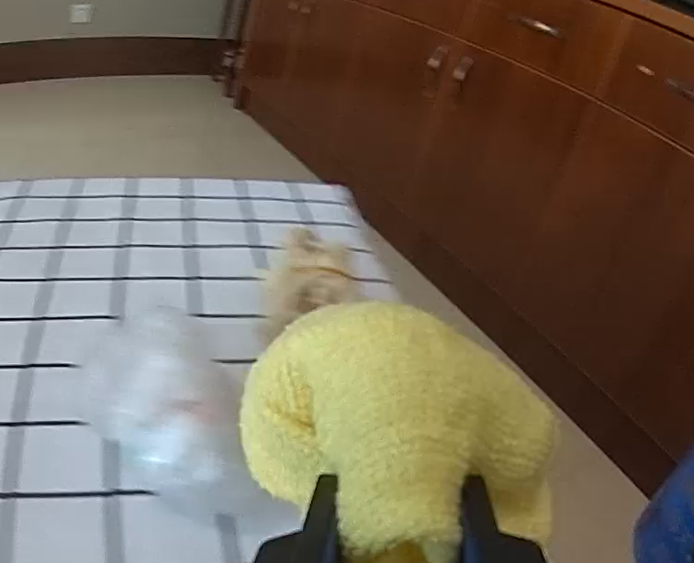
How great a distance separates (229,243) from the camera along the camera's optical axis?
1.240 ft

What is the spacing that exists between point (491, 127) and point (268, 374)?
1.067 metres

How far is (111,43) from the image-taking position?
2.211m

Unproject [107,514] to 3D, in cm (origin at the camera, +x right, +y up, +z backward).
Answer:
(-9.5, -8.8, -19.1)

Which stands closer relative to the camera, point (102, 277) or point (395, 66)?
point (102, 277)

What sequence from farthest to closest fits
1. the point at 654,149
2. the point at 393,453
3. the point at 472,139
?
the point at 472,139
the point at 654,149
the point at 393,453

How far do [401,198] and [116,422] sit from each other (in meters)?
1.216

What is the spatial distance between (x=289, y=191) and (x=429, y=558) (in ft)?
1.319

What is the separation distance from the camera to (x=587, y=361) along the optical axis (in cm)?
96.0

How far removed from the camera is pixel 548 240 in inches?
39.76

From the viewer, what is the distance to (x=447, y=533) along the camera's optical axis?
92 millimetres

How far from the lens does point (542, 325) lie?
3.431 feet

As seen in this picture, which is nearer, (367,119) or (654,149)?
(654,149)

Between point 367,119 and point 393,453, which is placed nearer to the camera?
point 393,453

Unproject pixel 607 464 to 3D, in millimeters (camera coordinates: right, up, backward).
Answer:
(480, -331, -916)

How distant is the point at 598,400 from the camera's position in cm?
94.2

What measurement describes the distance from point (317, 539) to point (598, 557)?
84.7 cm

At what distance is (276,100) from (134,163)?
563 mm

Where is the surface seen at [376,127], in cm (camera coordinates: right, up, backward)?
(7.2, 40.1, -141.9)

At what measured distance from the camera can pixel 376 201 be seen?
146.0cm

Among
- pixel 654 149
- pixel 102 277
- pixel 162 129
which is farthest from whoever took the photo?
pixel 162 129

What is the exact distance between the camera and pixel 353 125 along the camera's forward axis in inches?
59.53

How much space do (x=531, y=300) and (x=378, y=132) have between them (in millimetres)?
617
